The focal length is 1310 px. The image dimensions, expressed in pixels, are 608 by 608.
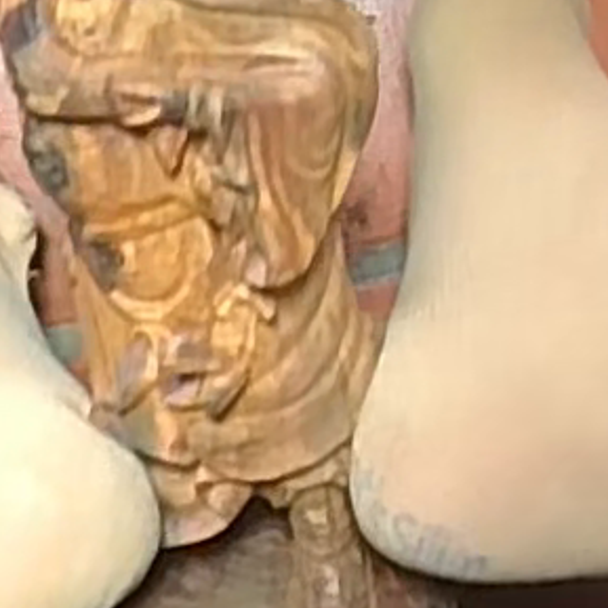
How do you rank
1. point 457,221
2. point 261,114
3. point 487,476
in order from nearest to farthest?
point 261,114, point 487,476, point 457,221

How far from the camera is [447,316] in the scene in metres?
0.283

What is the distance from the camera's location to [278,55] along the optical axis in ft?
0.809

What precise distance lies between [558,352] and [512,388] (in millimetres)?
13

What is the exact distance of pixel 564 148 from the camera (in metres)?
0.309

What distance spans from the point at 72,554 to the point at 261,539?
0.253ft

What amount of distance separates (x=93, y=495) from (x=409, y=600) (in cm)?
8.3

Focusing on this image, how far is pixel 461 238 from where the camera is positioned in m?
0.299

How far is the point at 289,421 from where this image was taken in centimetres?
28.1

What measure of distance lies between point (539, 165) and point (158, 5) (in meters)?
0.106

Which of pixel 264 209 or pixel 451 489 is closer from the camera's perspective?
pixel 264 209

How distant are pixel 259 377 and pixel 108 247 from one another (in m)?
0.041

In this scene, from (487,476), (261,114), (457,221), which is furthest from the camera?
(457,221)

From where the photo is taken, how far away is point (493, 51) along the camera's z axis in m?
0.329

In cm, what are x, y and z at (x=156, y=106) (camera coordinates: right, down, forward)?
(-2.6, -3.6, 23.6)

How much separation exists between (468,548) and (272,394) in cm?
5.2

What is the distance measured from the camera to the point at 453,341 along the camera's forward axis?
27.8 centimetres

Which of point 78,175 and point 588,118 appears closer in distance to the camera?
point 78,175

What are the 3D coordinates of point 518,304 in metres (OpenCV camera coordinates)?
(0.047, 0.000, 0.283)

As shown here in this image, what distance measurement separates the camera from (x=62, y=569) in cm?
27.1

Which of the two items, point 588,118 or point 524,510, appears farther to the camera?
point 588,118

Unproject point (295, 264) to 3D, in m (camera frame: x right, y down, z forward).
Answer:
(-0.001, -0.008, 0.252)

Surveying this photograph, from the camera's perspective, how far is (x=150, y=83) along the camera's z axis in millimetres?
238
